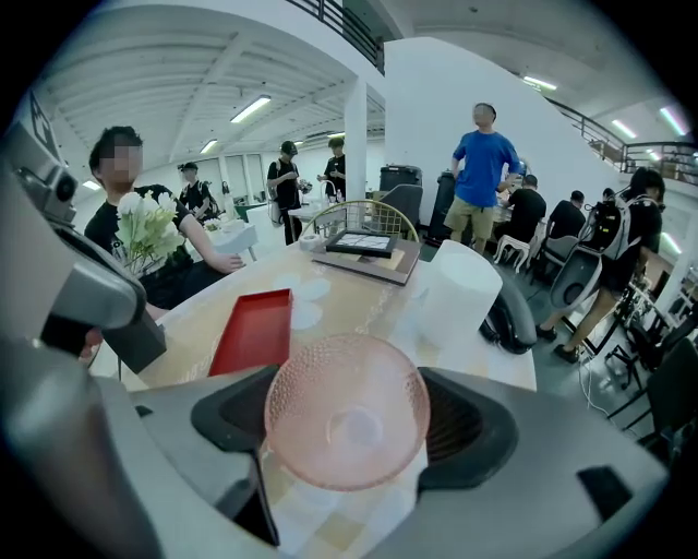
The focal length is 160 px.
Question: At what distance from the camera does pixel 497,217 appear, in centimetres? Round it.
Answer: 147

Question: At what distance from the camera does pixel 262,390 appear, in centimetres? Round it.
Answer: 7

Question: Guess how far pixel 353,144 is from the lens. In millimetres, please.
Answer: 1862

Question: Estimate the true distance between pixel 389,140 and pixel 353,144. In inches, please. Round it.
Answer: 31

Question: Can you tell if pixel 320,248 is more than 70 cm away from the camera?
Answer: no

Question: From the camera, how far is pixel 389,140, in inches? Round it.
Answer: 84

